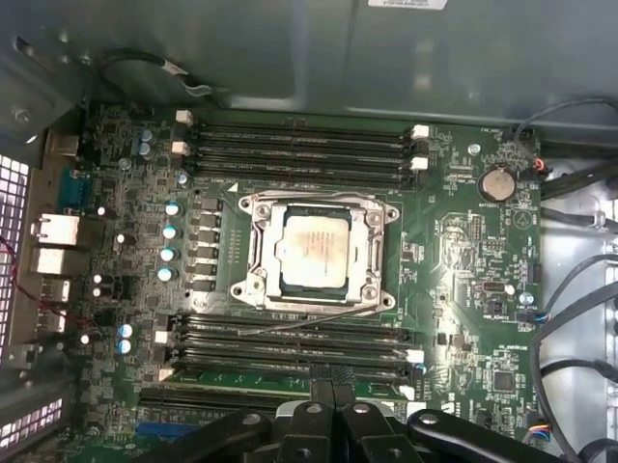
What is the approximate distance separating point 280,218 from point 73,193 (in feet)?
0.437

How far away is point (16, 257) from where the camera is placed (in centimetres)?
20.9

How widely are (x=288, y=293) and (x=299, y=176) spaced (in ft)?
0.249

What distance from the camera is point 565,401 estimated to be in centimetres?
24.8

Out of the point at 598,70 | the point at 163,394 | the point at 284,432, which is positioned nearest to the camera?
the point at 284,432

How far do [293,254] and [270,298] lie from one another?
3.1 centimetres

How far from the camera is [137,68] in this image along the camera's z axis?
214mm

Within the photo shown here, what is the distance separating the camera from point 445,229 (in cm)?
24.8

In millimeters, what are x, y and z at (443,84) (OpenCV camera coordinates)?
(75, -85, 210)

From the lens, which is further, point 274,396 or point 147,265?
point 147,265

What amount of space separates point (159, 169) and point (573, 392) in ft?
1.016

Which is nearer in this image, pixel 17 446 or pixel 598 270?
pixel 17 446

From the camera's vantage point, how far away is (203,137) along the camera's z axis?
0.822ft

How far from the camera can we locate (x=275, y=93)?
23.7cm

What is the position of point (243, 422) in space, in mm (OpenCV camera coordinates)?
(-18, 52, 106)

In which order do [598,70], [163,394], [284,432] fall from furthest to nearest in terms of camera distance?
1. [163,394]
2. [598,70]
3. [284,432]

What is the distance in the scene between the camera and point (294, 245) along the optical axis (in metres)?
0.240

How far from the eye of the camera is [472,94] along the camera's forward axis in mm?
219

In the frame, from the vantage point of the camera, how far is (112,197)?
9.90 inches

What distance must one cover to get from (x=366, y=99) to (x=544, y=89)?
0.097 metres

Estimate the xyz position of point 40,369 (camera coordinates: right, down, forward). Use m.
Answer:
(-0.158, 0.078, 0.223)

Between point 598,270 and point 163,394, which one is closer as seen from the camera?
point 163,394

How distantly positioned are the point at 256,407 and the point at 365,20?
0.704 ft
